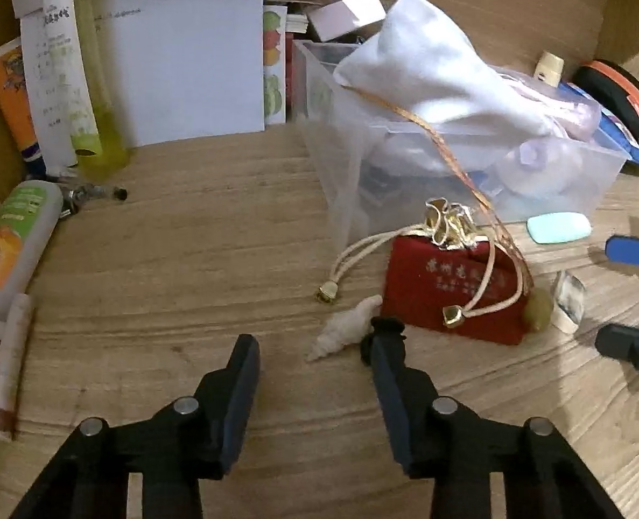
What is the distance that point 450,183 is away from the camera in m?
0.16

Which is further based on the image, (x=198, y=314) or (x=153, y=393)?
(x=198, y=314)

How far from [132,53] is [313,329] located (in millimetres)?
239

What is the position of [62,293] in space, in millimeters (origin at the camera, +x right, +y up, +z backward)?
(-146, -19, -146)

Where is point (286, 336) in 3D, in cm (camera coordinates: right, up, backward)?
(-1.5, -3.4, -14.5)

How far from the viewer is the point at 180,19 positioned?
17.9 centimetres

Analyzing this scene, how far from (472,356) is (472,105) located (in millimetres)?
114

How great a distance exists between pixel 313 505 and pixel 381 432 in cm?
4.0

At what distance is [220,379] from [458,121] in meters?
0.14

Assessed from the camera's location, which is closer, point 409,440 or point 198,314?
point 409,440

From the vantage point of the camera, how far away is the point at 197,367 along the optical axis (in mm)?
131

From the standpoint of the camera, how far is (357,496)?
0.328ft

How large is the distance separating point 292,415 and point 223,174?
0.17 metres

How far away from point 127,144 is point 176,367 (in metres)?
0.21

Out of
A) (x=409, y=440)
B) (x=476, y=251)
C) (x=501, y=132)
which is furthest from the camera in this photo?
(x=476, y=251)

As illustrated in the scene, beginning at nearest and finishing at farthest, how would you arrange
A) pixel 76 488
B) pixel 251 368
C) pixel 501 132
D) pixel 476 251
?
pixel 76 488 → pixel 251 368 → pixel 501 132 → pixel 476 251

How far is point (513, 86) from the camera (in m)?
0.20

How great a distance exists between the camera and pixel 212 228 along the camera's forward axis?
0.19 meters

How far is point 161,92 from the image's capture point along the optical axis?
21.9 centimetres

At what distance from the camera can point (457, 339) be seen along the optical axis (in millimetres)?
147

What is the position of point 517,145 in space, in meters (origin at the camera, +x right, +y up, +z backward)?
(0.105, 0.060, -0.146)

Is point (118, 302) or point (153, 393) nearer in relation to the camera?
point (153, 393)

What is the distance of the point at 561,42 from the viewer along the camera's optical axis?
32.6 cm
